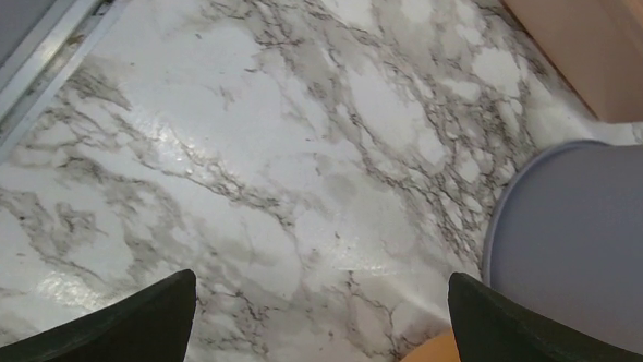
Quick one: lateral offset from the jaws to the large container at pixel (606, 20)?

Right by 214mm.

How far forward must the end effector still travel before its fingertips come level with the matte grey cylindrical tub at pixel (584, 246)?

124mm.

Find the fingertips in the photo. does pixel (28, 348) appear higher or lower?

Lower.

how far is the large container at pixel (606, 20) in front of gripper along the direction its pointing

252mm.

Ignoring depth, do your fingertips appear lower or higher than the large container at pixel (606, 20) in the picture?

Lower.

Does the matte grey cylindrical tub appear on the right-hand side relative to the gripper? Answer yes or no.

Yes.

